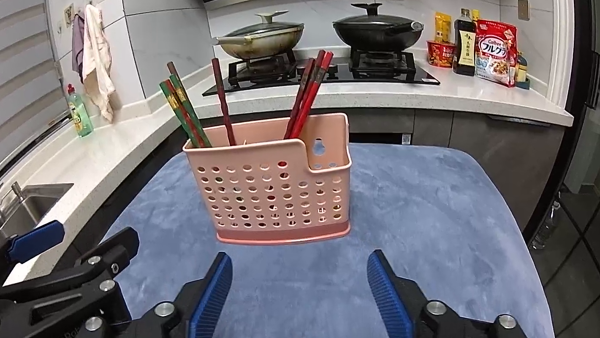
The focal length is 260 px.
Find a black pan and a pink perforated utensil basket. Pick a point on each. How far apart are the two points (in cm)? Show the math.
Black pan: at (374, 32), depth: about 67.1 cm
Pink perforated utensil basket: at (266, 190), depth: about 29.1 cm
Offset across the image: about 55.3 cm
Depth offset = 67.1 - 29.1 = 38.0 cm
Distance = sqrt(offset across the image^2 + depth offset^2) = sqrt(55.3^2 + 38.0^2) = 67.1 cm
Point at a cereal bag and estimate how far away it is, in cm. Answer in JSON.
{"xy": [496, 38], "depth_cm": 63.7}
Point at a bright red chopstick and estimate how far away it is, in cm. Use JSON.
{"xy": [214, 61], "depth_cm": 27.5}
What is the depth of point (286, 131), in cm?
29.3
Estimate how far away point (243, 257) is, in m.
0.32
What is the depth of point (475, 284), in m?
0.25
